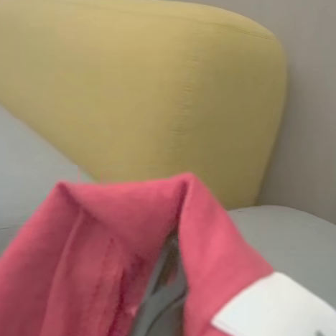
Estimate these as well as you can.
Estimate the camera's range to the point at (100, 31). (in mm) 751 mm
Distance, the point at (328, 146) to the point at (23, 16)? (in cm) 90.9 cm
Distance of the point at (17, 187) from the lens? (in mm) 583 mm
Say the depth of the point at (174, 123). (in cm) 60.5 cm
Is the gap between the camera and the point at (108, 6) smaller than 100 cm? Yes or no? yes
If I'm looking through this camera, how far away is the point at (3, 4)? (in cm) 124.1 cm
